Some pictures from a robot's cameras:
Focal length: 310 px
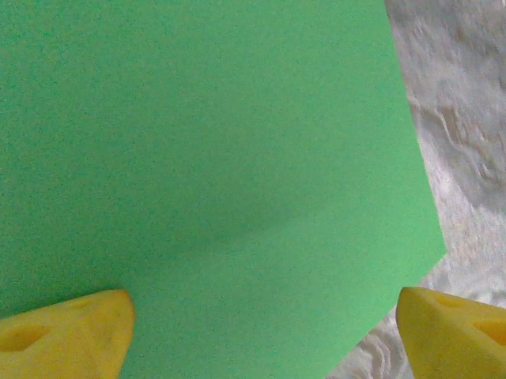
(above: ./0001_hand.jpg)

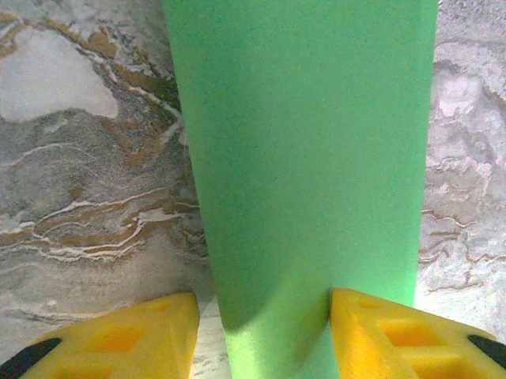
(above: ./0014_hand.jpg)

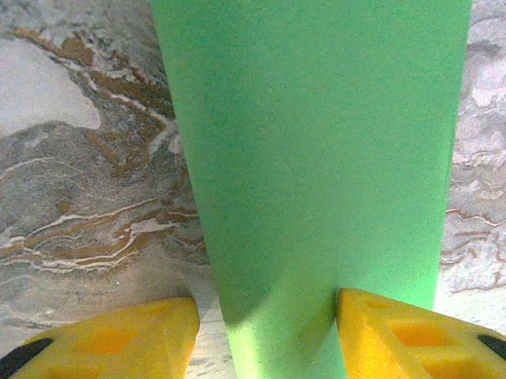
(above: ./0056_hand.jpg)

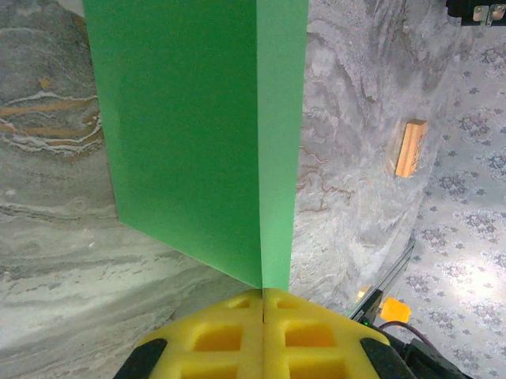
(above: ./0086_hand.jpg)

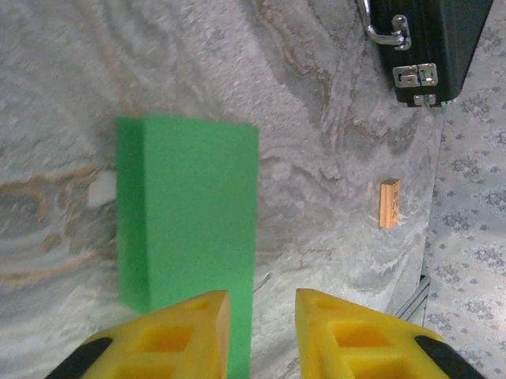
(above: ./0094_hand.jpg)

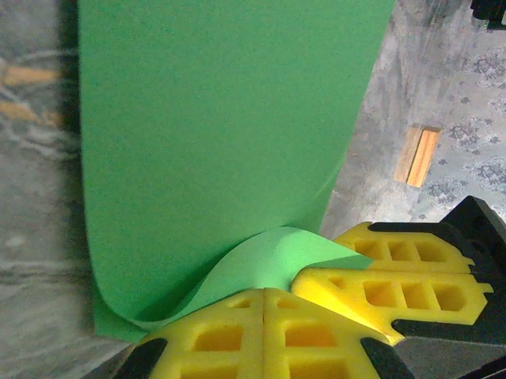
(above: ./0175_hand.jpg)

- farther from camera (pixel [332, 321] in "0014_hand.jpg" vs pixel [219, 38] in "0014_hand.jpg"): Pixel [332, 321] in "0014_hand.jpg"
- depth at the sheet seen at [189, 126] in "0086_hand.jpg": 3 inches
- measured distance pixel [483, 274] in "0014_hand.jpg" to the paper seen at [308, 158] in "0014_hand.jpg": 6 inches
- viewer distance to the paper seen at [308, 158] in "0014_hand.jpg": 3 inches
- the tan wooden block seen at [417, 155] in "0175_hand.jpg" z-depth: 13 inches
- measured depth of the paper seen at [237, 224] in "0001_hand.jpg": 4 inches
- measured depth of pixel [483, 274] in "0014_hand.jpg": 7 inches
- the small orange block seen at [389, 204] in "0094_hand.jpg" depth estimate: 16 inches
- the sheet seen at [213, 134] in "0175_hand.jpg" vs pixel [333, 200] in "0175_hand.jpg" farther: Pixel [333, 200] in "0175_hand.jpg"
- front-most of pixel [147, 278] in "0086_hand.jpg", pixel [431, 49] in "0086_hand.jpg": Pixel [147, 278] in "0086_hand.jpg"
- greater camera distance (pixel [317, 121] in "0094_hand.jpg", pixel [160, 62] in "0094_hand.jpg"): Pixel [317, 121] in "0094_hand.jpg"
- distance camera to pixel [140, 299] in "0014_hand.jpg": 3 inches
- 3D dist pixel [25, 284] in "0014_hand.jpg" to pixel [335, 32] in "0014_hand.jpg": 4 inches
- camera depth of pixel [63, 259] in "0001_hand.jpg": 3 inches
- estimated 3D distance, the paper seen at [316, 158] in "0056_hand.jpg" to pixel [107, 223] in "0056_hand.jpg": 2 inches
